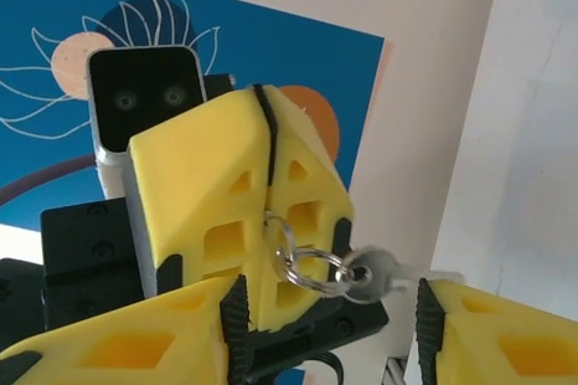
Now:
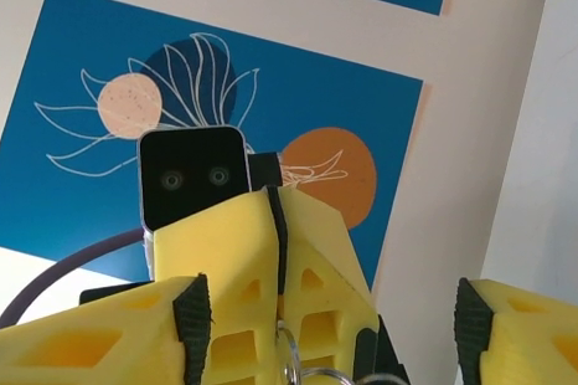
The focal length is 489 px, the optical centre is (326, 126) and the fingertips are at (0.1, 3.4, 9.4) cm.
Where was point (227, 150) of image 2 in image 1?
[182, 71]
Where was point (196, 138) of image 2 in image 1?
[149, 57]
